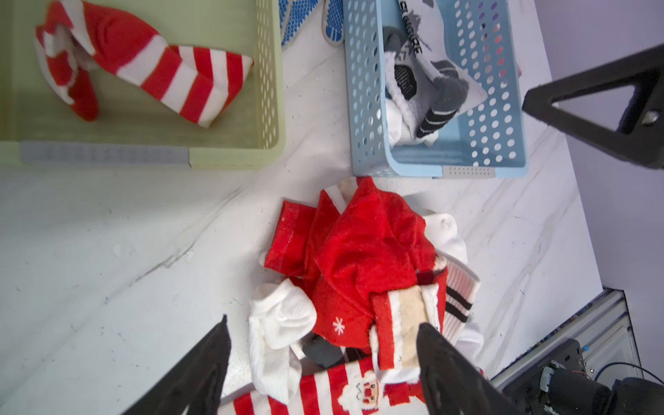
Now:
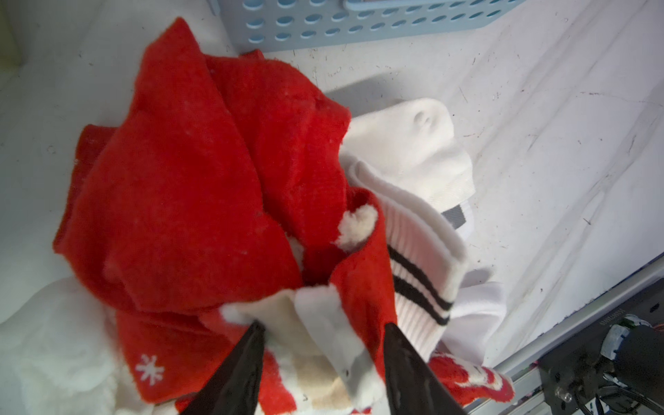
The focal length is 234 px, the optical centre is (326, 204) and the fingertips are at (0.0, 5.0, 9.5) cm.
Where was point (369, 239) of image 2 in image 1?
[444, 272]
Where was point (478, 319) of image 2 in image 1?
[468, 344]
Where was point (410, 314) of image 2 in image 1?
[446, 318]
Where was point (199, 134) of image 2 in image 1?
[380, 222]
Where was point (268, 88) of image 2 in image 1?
[398, 205]
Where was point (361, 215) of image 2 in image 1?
[441, 262]
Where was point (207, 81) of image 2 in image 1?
[382, 203]
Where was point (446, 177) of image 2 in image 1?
[456, 252]
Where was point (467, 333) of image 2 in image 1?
[463, 351]
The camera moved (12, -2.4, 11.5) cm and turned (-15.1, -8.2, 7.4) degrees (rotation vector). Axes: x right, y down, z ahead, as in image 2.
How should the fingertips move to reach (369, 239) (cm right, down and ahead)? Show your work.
In image 1: (444, 272)
Lens distortion: small
With the camera's turn undone = (444, 272) rotated by (15.1, 8.2, -7.4) degrees = (489, 193)
Parallax in x = 489 - 369 = 120 px
Pixels from centre = 489 - 326 = 163 px
Depth = (focal length * move right - pixels from centre * move ahead) / parallax = (234 * 12 - 163 * 11.5) / 120 = (2808 - 1874.5) / 120 = 933.5 / 120 = 7.8 cm
Right of the camera = (x - centre x) * depth / focal length = (369 - 326) * 7.8 / 234 = 1.4 cm
Down from the camera = (y - centre y) * depth / focal length = (239 - 204) * 7.8 / 234 = 1.2 cm
Offset = (right, down, depth) - fingertips = (1.4, 1.2, 7.8) - (0.0, 5.0, 9.5) = (1.4, -3.8, -1.7) cm
Between the fingers? no
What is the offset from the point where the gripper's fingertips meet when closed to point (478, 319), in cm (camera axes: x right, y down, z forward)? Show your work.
In image 1: (468, 344)
Lens distortion: small, but non-square pixels can throw off triangulation
Depth: about 18.3 cm
Right of the camera: about 12.0 cm
Down from the camera: about 8.5 cm
Offset = (right, down, depth) - fingertips = (12.0, 8.5, 18.3) - (0.0, 5.0, 9.5) = (12.0, 3.5, 8.8) cm
Between the fingers? no
